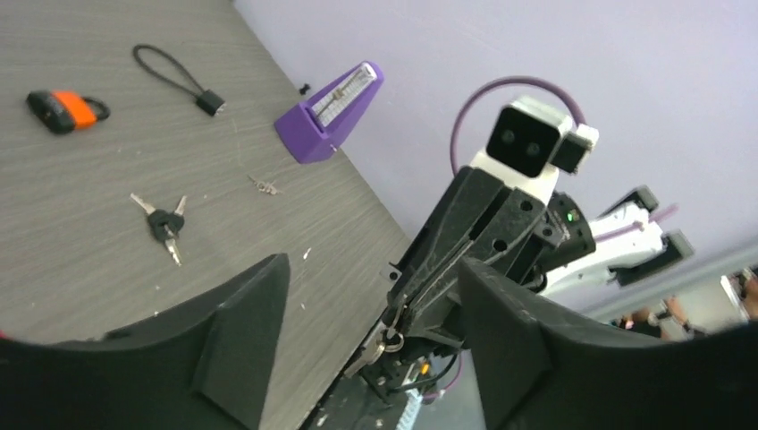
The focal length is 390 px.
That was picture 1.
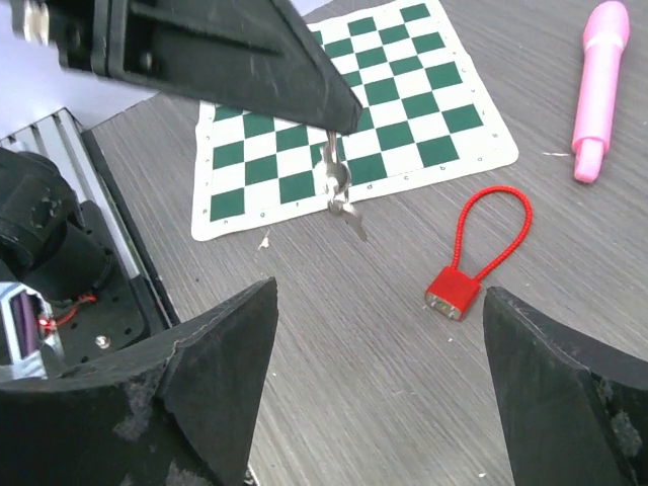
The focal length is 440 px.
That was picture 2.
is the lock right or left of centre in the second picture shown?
Right.

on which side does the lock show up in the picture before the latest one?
Left.

